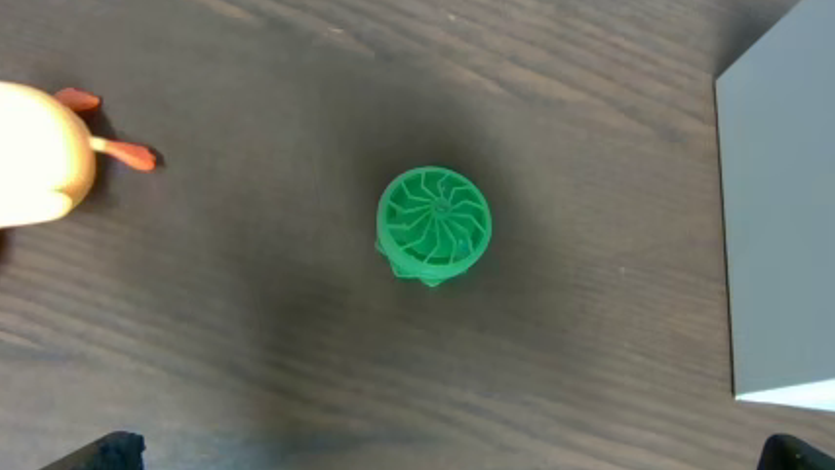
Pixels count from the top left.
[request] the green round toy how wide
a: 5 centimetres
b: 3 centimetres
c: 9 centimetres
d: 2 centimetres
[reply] a
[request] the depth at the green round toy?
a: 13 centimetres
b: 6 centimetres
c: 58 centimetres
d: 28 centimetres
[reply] d
